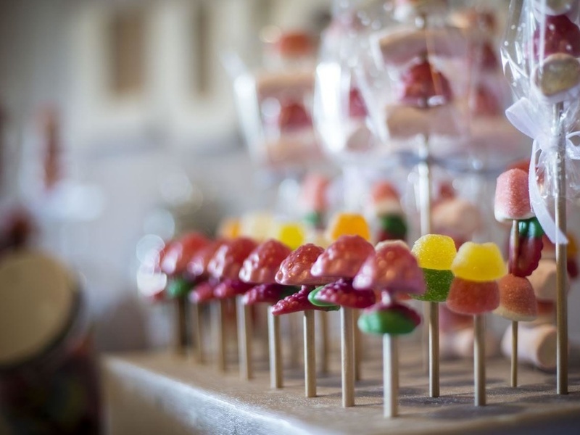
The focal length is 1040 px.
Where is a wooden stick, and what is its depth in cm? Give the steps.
Position in the image: (560, 257)
Edges: (558, 103), (562, 392)
Size in the image = sqrt((562 - 558)**2 + (392 - 103)**2) = 289 px
Actual size ~ 13.9 cm
Depth = focal length * actual size / size in the image = 1040 * 13.9 / 289 = 50.0 cm
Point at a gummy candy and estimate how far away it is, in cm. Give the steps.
Position in the image: (299, 303)
Edges: (272, 307), (338, 307)
Size in the image = 338 - 272 = 66 px
Actual size ~ 3.3 cm
Depth = focal length * actual size / size in the image = 1040 * 3.3 / 66 = 52.0 cm
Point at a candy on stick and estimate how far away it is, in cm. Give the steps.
Position in the image: (344, 291)
Edges: (344, 214), (345, 407)
Size in the image = sqrt((345 - 344)**2 + (407 - 214)**2) = 193 px
Actual size ~ 8.9 cm
Depth = focal length * actual size / size in the image = 1040 * 8.9 / 193 = 48.0 cm
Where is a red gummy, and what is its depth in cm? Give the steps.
Position in the image: (346, 295)
Edges: (318, 291), (375, 299)
Size in the image = sqrt((375 - 318)**2 + (299 - 291)**2) = 58 px
Actual size ~ 2.6 cm
Depth = focal length * actual size / size in the image = 1040 * 2.6 / 58 = 46.6 cm
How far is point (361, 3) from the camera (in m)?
0.66
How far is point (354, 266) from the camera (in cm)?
47.5
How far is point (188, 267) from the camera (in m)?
0.67
